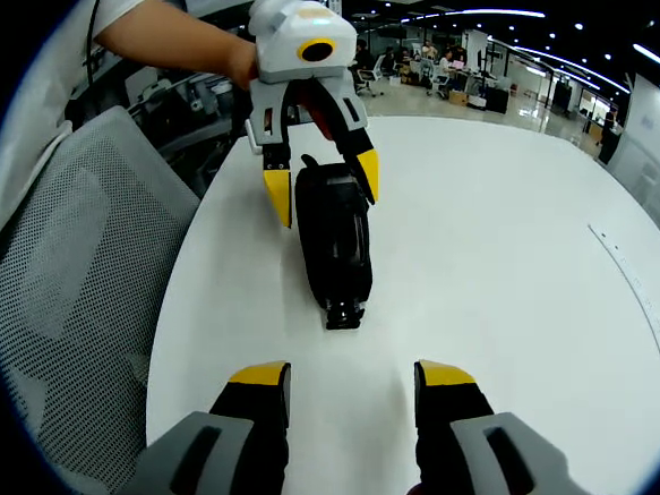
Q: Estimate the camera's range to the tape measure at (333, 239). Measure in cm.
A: 14.1 centimeters from the camera.
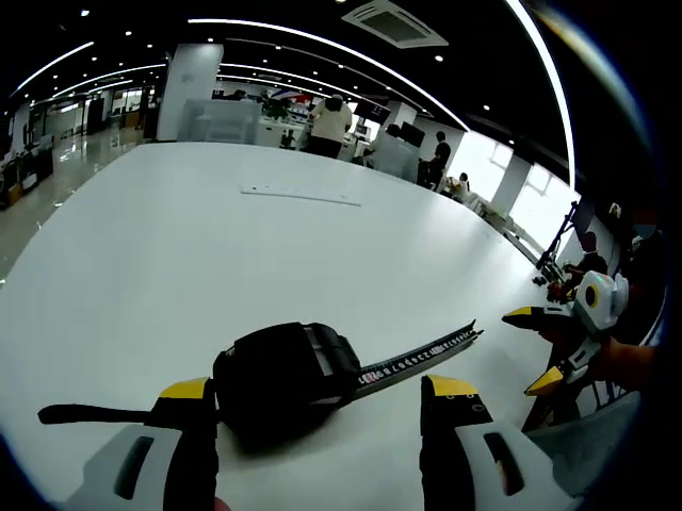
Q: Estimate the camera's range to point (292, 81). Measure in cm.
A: 488.3 centimeters from the camera.
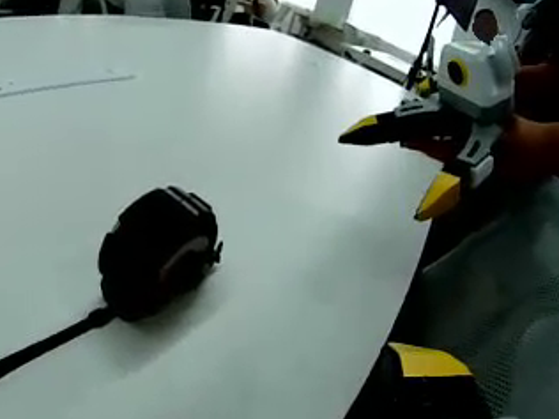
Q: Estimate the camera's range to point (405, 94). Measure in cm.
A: 153.9 centimeters from the camera.
